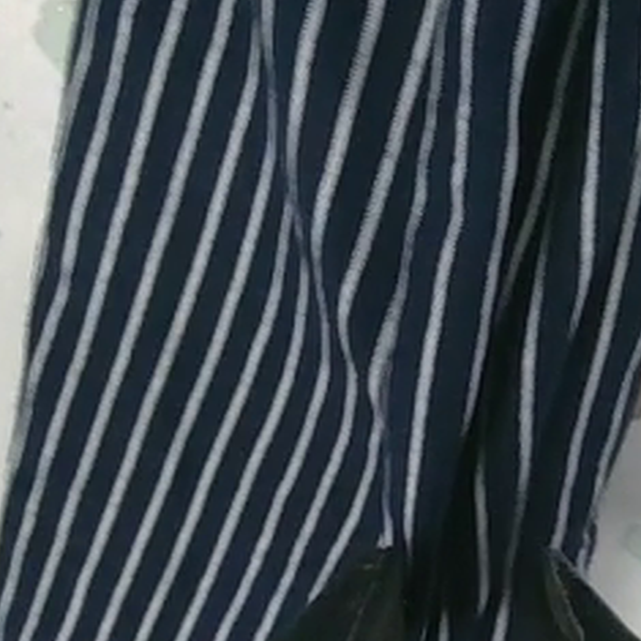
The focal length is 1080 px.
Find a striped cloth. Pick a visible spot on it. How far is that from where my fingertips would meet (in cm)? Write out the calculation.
Where the fingertips would meet: pixel (458, 571), depth ≈ 14.9 cm
Striped cloth: pixel (413, 42), depth ≈ 14.0 cm
Forward = object depth − fingertip depth = 14.0 − 14.9 = -0.9 cm
Right of the fingertips ≈ -0.6 cm
Down from the fingertips ≈ -7.0 cm
Distance = √(forward² + right² + down²) = √((-0.9)² + (-0.6)² + (-7.0)²) = 7.1 cm
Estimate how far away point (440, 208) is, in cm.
13.9
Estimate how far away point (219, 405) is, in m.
0.175
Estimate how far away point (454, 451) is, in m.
0.148
